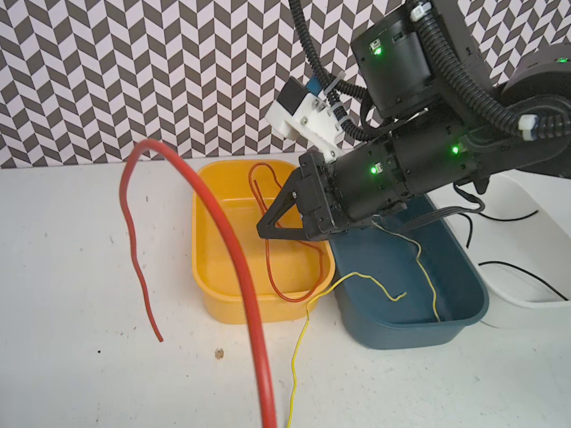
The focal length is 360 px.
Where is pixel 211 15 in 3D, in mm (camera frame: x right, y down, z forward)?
(-115, -281, 573)

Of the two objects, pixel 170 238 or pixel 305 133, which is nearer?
pixel 305 133

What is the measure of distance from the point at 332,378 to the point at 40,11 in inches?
23.93

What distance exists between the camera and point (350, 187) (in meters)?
0.324

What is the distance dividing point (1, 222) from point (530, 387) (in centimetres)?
73.4

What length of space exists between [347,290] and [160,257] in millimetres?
264

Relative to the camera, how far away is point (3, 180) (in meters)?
0.587

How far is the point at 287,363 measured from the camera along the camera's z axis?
15.91 inches

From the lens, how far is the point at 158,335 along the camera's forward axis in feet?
1.323

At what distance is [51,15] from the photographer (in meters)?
0.520

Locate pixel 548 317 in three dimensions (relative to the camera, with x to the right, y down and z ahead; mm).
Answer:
(333, 125, 479)

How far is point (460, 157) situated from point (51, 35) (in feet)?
1.897

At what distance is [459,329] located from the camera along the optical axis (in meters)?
0.399

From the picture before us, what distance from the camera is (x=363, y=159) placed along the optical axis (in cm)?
31.8

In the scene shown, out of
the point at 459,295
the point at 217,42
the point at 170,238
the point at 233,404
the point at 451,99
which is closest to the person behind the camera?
the point at 451,99

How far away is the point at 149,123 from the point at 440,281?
0.530m

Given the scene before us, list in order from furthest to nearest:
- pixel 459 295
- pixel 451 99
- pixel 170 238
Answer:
1. pixel 170 238
2. pixel 459 295
3. pixel 451 99

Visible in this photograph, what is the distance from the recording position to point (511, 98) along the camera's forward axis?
255 millimetres

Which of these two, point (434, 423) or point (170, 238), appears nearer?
point (434, 423)

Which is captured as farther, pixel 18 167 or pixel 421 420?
pixel 18 167

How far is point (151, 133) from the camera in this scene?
0.658 meters

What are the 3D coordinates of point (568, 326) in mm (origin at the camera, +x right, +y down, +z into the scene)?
(372, 141, 495)

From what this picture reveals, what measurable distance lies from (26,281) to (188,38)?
414mm
